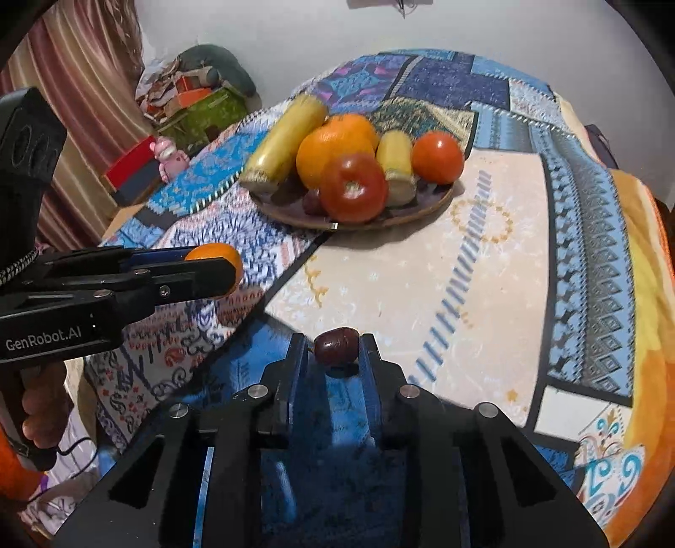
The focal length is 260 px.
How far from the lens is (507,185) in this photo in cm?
18.8

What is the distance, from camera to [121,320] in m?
0.067

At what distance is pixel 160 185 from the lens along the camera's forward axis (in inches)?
33.90

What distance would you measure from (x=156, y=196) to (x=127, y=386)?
1.121 feet

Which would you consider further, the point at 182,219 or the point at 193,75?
the point at 193,75

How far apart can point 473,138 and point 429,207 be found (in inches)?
7.93

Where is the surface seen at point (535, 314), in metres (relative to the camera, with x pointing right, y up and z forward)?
(0.125, -0.021, 0.122)

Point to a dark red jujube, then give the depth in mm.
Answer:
(336, 346), 115 mm

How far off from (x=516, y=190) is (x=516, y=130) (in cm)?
18.9

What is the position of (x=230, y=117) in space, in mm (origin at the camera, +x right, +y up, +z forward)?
(-620, 1006, 1305)

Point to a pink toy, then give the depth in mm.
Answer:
[168,158], 781 mm

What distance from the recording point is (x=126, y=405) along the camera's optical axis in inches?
4.31

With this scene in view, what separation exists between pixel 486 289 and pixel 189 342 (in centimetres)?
19.0

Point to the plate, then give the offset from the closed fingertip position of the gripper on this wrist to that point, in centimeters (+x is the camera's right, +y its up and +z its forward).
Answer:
(438,200), offset (8.3, 9.8, 5.4)

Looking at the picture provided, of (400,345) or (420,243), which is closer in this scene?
(400,345)

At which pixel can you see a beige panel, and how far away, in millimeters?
(422,287), 154 millimeters

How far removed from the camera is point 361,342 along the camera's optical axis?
0.111 metres

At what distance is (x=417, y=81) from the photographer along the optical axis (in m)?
0.360

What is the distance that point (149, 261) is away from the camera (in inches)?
4.85

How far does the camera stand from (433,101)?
327 mm

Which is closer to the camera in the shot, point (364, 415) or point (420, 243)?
point (364, 415)
